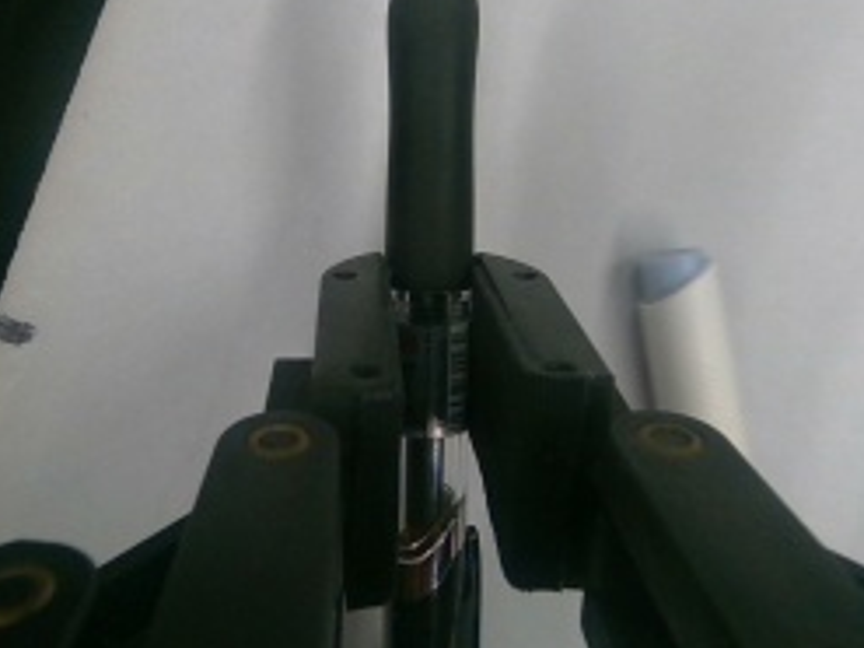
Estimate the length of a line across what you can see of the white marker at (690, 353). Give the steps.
True size ≈ 1.3 cm
Opposite edges: (646, 362), (729, 347)
Apparent size = √((729 − 646)² + (362 − 347)²) = 84 px
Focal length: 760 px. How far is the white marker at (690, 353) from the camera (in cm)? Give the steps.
Distance = focal length × true size / apparent size = 760 × 1.3 / 84 = 11.8 cm
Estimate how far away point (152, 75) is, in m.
0.121
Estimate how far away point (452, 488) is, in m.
0.099
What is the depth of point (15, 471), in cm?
12.4
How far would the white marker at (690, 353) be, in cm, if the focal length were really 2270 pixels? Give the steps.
Distance = focal length × true size / apparent size = 2270 × 1.3 / 84 = 35.1 cm
